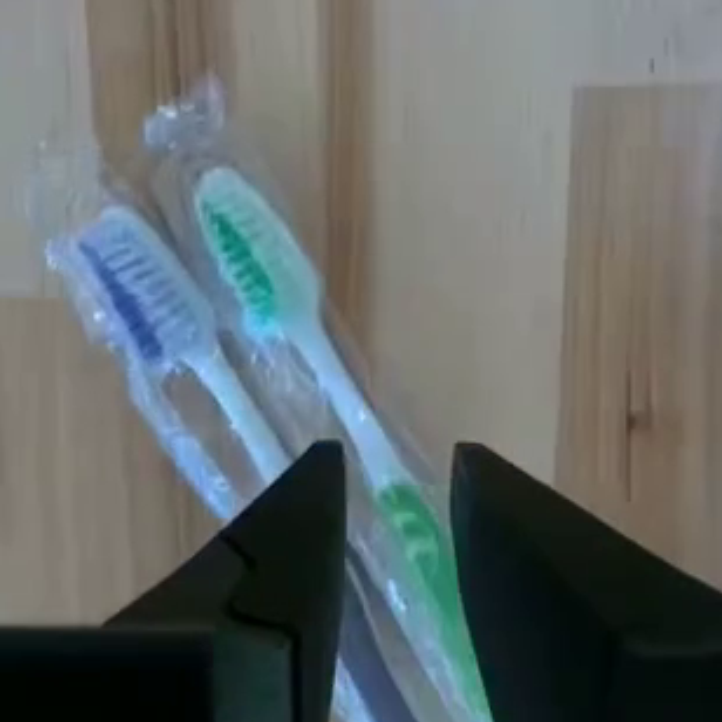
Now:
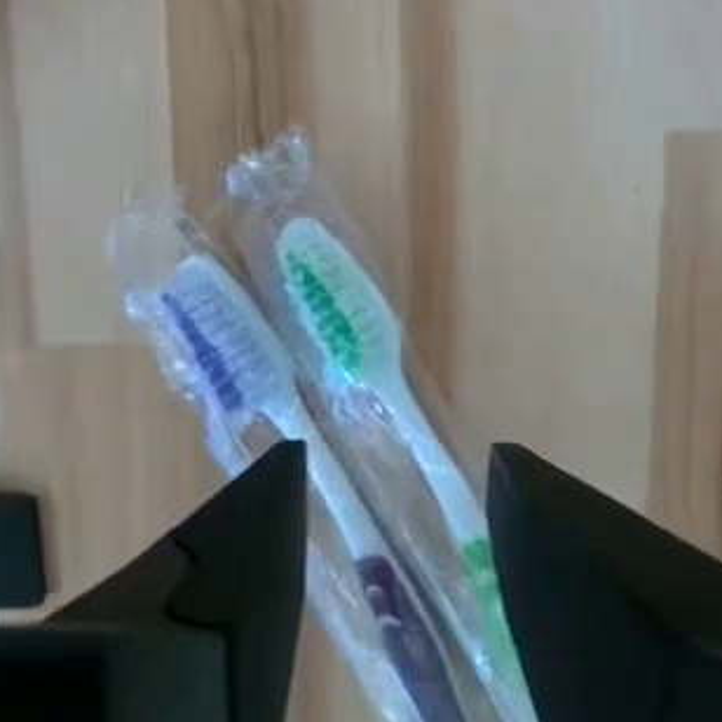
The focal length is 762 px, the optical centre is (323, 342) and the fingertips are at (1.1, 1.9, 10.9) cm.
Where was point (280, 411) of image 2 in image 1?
[200, 360]
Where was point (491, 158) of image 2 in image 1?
[404, 110]
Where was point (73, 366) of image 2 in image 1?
out of view
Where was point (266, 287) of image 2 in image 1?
[183, 236]
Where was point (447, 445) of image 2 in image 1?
[364, 392]
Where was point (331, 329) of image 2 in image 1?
[248, 279]
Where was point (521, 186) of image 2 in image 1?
[434, 138]
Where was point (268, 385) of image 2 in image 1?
[188, 335]
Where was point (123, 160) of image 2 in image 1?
[40, 109]
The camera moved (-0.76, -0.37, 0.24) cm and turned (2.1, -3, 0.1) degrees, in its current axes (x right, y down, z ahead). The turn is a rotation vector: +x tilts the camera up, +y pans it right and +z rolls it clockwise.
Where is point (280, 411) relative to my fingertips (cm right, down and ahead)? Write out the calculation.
Match in image 1: (200, 360)
Lens distortion: small
With the camera's turn undone = (200, 360) rotated by (-2.1, 3, -0.1) degrees = (241, 388)
Parallax in x = 241 - 280 = -39 px
Pixels from centre = 241 - 323 = -82 px
Depth = (focal length * move right - pixels from centre * move ahead) / parallax = (762 * (-0.76) - (-82) * 0.24) / (-39) = (-579.12 - (-19.68)) / (-39) = -559.44 / (-39) = 14.3 cm
Right of the camera = (x - centre x) * depth / focal length = (280 - 323) * 14.3 / 762 = -0.8 cm
Down from the camera = (y - centre y) * depth / focal length = (411 - 342) * 14.3 / 762 = 1.3 cm
Offset = (right, down, depth) - fingertips = (-0.8, 1.3, 14.3) - (1.1, 1.9, 10.9) = (-1.9, -0.6, 3.4) cm
Is that point where the fingertips would close? no
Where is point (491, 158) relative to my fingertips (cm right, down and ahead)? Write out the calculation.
Match in image 1: (404, 110)
Lens distortion: small
With the camera's turn undone = (404, 110) rotated by (-2.1, 3, -0.1) degrees = (443, 139)
Parallax in x = 443 - 491 = -48 px
Pixels from centre = 443 - 323 = 120 px
Depth = (focal length * move right - pixels from centre * move ahead) / parallax = (762 * (-0.76) - 120 * 0.24) / (-48) = (-579.12 - 28.8) / (-48) = -607.92 / (-48) = 12.7 cm
Right of the camera = (x - centre x) * depth / focal length = (491 - 323) * 12.7 / 762 = 2.8 cm
Down from the camera = (y - centre y) * depth / focal length = (158 - 342) * 12.7 / 762 = -3.1 cm
Offset = (right, down, depth) - fingertips = (2.8, -3.1, 12.7) - (1.1, 1.9, 10.9) = (1.7, -5.0, 1.8) cm
Is that point where the fingertips would close? no
